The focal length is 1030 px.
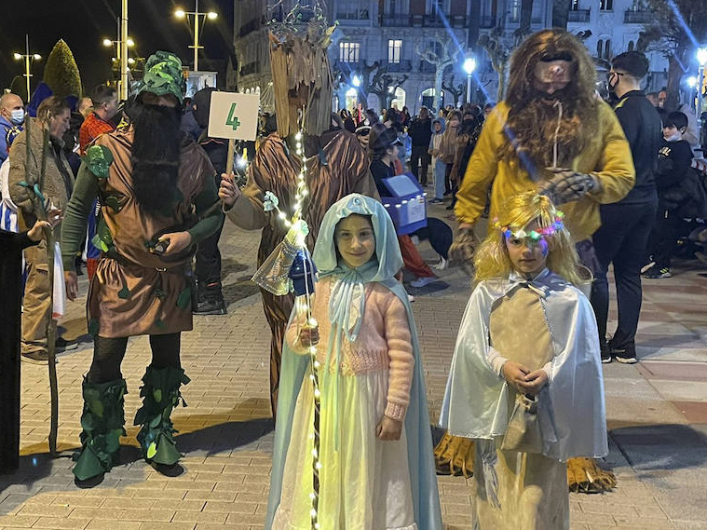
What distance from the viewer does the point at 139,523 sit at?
4.84 meters

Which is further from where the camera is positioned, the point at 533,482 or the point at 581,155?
the point at 581,155

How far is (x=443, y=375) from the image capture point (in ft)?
25.6

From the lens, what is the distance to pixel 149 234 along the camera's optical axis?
5418 millimetres

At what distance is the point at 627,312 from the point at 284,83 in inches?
151

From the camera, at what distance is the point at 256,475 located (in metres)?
5.60

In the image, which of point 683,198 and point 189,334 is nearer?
point 189,334

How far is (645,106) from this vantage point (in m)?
7.34

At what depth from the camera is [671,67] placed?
63.6m

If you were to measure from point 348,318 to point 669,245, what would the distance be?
9.91 m

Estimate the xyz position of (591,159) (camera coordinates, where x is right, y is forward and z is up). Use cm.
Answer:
(122, 548, 54)

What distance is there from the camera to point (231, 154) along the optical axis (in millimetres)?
6981

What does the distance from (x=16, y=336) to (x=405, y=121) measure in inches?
970

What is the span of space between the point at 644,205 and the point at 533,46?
7.36 feet

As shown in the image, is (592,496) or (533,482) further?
(592,496)

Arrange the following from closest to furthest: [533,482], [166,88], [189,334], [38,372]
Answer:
[533,482]
[166,88]
[38,372]
[189,334]

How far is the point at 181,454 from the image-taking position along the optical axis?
5.93m

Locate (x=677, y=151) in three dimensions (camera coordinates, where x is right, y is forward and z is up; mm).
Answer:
(3821, 12717, 1350)

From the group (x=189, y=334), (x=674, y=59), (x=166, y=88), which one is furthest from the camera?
(x=674, y=59)

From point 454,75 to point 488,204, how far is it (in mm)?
69675

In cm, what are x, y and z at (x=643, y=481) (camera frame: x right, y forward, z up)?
(154, 569, -116)

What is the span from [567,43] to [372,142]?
540cm

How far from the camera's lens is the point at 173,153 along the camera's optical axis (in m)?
5.41
